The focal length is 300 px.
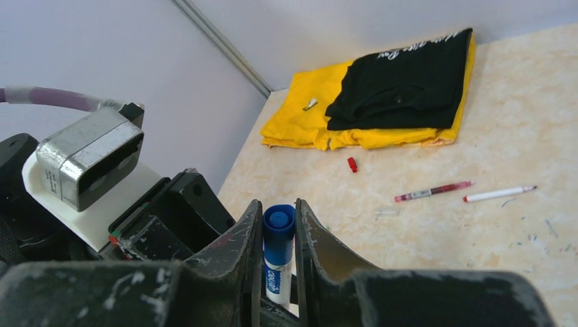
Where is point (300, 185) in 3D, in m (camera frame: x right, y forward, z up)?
(0.025, 0.667, -0.045)

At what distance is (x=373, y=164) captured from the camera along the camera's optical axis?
575 millimetres

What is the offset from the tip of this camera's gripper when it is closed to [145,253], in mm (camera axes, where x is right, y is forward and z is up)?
(-72, 7, -26)

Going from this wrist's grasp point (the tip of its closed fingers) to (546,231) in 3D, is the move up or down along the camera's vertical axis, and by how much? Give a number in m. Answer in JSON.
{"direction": "down", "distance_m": 0.061}

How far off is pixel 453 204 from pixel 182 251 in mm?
412

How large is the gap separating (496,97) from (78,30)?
0.863m

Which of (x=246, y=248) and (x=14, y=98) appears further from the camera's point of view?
(x=14, y=98)

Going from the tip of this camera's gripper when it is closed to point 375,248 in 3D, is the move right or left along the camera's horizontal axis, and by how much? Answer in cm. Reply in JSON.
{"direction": "right", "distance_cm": 14.4}

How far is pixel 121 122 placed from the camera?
0.150 meters

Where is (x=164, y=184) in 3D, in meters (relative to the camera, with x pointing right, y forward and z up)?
(-0.084, 0.198, -0.013)

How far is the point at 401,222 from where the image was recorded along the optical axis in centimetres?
47.7

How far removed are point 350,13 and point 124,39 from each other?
21.61 inches

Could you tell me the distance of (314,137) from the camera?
0.680 m

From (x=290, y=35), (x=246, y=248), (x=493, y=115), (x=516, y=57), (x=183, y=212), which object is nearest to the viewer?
(x=246, y=248)

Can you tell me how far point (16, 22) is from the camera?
1.924ft

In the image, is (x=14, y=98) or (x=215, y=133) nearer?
(x=14, y=98)

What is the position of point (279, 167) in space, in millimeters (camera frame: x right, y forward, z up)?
(-24, 746, -6)

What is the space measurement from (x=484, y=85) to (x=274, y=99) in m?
0.601

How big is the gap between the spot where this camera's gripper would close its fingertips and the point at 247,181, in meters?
0.660

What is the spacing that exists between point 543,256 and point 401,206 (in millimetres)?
190

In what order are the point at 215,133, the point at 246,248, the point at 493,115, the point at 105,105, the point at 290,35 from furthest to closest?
the point at 215,133 → the point at 290,35 → the point at 493,115 → the point at 105,105 → the point at 246,248

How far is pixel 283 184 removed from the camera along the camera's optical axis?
0.703 meters

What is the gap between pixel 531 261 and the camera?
1.152 feet

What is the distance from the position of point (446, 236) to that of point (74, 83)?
0.799 m

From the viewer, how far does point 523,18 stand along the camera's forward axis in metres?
0.522

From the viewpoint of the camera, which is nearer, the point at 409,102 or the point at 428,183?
the point at 428,183

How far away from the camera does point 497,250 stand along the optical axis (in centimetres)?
37.7
